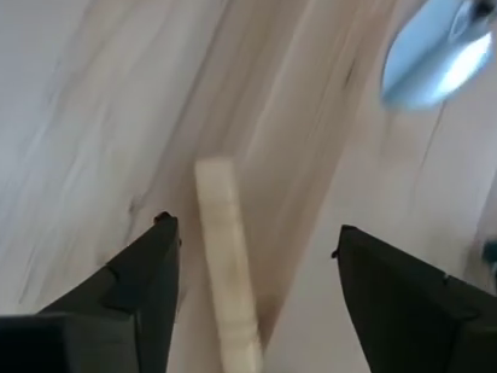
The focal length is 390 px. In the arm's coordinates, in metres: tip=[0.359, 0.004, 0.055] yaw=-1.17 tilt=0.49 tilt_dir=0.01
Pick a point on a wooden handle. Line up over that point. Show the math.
Wooden handle: at (239, 344)
Spot straight below the gripper: (231, 235)
Gap right in the image ≈ 0.003 m
Gap up in the image ≈ -0.048 m
Image right, in the arm's axes = (cos(yaw), sin(yaw)) = (cos(-1.17), sin(-1.17)) = (0.390, -0.921)
Image up, in the arm's axes = (-sin(yaw), cos(yaw)) = (0.921, 0.390)
Move = gap right × image right + gap up × image up = 0.003 × (0.390, -0.921) + (-0.048) × (0.921, 0.390) = (-0.043, -0.021) m
Goal = tip + move = (0.359, 0.004) + (-0.043, -0.021) = (0.316, -0.017) m
Length of the move = √((-0.043)² + (-0.021)²) = 0.048 m
Lined up before the move (within 0.02 m)? 0.048 ≥ 0.02, so no
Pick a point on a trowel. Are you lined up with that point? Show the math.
Trowel: at (440, 52)
Spot straight below the gripper: (231, 235)
Gap right in the image ≈ 0.108 m
Gap up in the image ≈ 0.092 m
Image right, in the arm's axes = (cos(yaw), sin(yaw)) = (cos(-1.17), sin(-1.17)) = (0.390, -0.921)
Image up, in the arm's axes = (-sin(yaw), cos(yaw)) = (0.921, 0.390)
Move = gap right × image right + gap up × image up = 0.108 × (0.390, -0.921) + 0.092 × (0.921, 0.390) = (0.127, -0.064) m
Goal = tip + move = (0.359, 0.004) + (0.127, -0.064) = (0.486, -0.060) m
Length of the move = √(0.127² + (-0.064)²) = 0.142 m
Lined up (within 0.02 m)? 0.142 ≥ 0.02, so no
